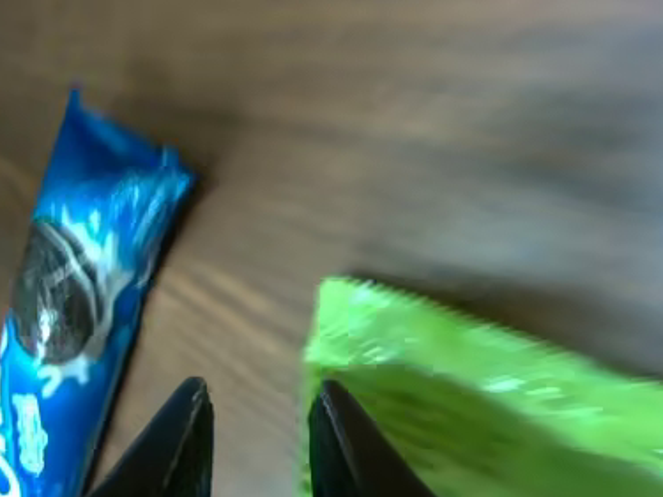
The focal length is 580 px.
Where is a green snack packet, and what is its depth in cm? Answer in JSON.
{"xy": [536, 437], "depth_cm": 14.1}
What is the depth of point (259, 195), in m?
0.195
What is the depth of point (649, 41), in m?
0.143
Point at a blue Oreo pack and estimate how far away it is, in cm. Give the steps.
Pixel: (115, 181)
Edges: (11, 308), (129, 348)
Apparent size = √((129 - 11)² + (348 - 308)²) = 125 px
Real size ≈ 4.2 cm
Distance from the camera = focal length × real size / apparent size = 580 × 4.2 / 125 = 19.5 cm
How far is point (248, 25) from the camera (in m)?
0.200
